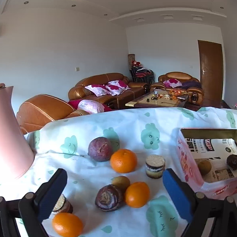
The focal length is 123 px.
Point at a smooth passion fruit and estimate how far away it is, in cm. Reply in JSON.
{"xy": [100, 149], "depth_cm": 22.1}
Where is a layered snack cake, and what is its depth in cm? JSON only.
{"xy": [155, 166], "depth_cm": 18.0}
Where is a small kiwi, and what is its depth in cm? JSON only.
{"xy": [121, 182], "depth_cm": 17.3}
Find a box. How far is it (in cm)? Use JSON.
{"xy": [192, 169], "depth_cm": 15.1}
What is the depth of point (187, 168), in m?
0.168
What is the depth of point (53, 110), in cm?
100.5
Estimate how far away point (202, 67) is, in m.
2.803
